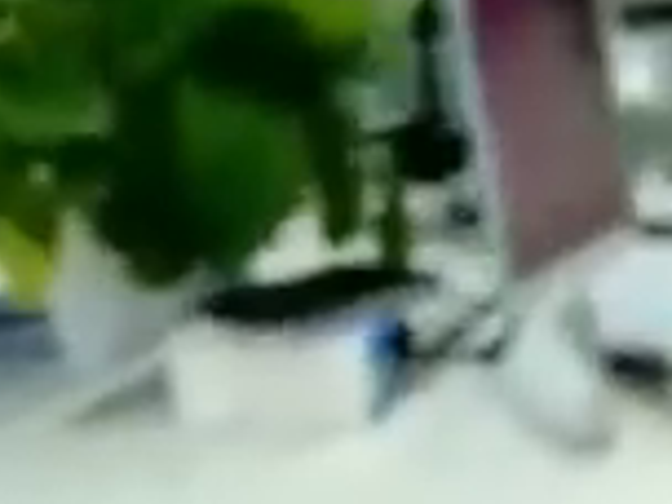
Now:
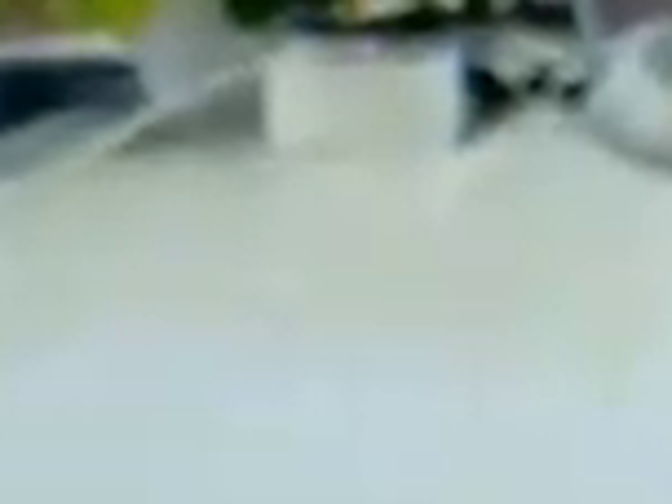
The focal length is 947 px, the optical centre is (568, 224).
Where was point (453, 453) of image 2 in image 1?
out of view
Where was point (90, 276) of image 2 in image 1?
out of view
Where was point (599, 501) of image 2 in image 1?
out of view
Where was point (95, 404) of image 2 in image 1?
out of view
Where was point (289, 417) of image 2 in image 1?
out of view
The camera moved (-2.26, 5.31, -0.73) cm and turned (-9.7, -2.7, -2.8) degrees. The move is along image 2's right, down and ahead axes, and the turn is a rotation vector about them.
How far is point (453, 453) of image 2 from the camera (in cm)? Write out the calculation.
In image 1: out of view, so can't triangulate
Estimated depth ≈ 18.9 cm
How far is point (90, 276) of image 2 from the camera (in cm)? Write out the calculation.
In image 1: out of view, so can't triangulate
Estimated depth ≈ 28.0 cm
